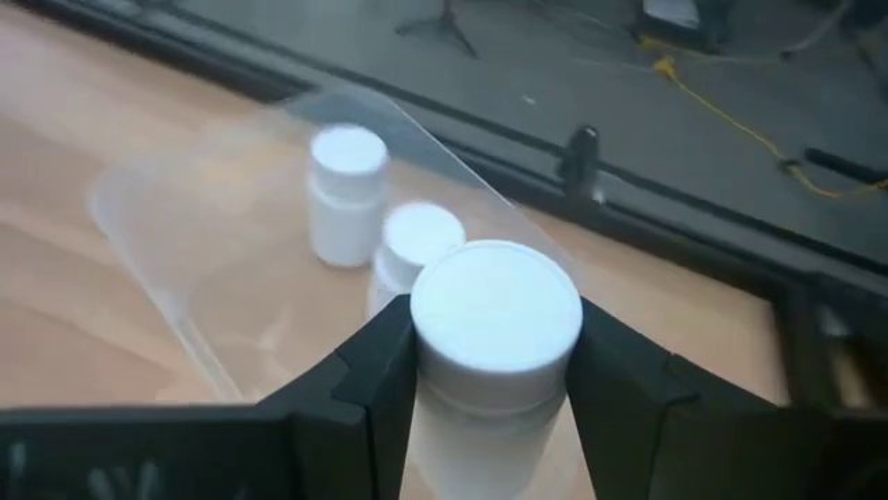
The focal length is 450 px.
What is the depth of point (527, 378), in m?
0.09
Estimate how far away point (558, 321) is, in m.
0.09
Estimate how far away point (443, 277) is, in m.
0.10
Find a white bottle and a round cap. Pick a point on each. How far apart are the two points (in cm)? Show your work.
White bottle: at (350, 152), depth ≈ 21.5 cm
Round cap: at (494, 299), depth ≈ 9.3 cm
Offset in the image plane ≈ 7.9 cm
Depth offset = 21.5 - 9.3 = 12.2 cm
Straight-line distance = sqrt(offset in the image plane^2 + depth offset^2) = sqrt(7.9^2 + 12.2^2) = 14.5 cm
